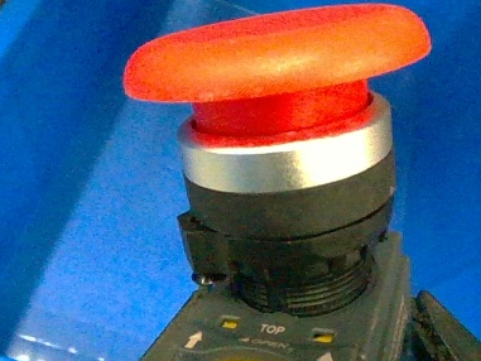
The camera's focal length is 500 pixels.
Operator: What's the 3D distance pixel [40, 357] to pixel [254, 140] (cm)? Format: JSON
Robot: {"estimate_cm": 33}
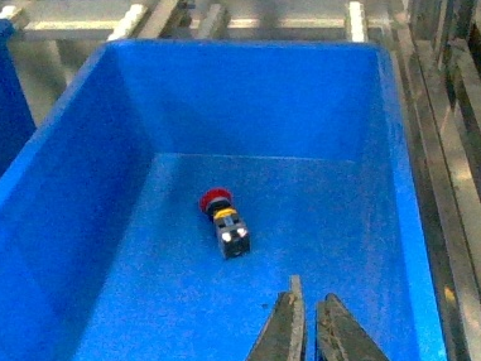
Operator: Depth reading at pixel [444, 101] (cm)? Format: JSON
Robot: {"estimate_cm": 82}
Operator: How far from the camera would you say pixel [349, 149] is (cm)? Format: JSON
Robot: {"estimate_cm": 67}
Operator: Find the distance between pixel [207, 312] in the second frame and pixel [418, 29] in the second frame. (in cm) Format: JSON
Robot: {"estimate_cm": 71}
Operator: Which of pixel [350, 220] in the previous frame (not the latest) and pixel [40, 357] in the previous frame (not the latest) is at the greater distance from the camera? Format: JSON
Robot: {"estimate": "pixel [40, 357] in the previous frame (not the latest)"}
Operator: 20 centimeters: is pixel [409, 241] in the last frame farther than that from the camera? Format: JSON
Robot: {"estimate": true}
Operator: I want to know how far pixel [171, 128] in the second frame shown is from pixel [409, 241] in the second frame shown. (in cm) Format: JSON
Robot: {"estimate_cm": 43}
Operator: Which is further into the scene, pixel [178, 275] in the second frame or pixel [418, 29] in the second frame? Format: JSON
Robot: {"estimate": "pixel [418, 29] in the second frame"}
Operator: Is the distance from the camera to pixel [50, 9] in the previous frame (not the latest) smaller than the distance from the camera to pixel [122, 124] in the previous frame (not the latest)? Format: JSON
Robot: {"estimate": true}
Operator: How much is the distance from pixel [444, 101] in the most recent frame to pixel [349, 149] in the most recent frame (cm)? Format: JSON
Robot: {"estimate_cm": 26}
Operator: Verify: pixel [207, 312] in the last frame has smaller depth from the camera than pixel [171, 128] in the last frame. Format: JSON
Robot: {"estimate": true}
